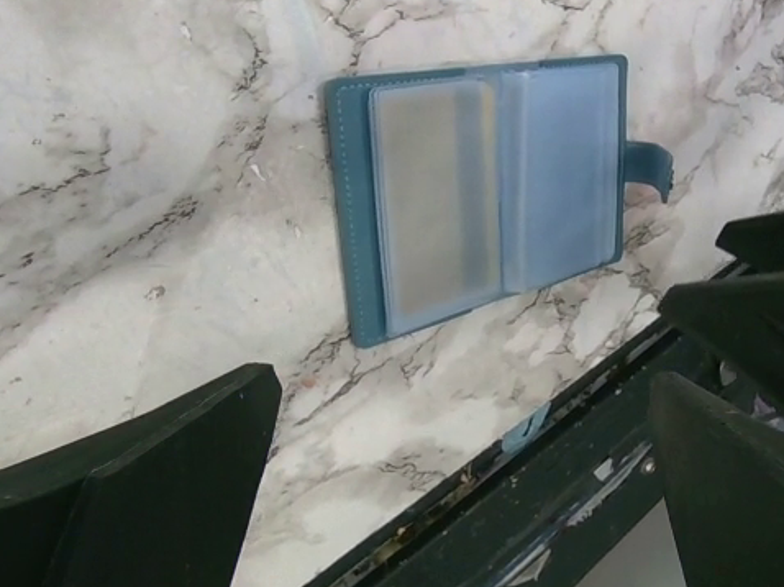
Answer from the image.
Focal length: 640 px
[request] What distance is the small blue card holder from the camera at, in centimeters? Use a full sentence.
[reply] Relative to the camera, the small blue card holder sits at a depth of 26.5 cm.
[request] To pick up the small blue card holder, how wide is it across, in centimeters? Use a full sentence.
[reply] The small blue card holder has a width of 9.8 cm.
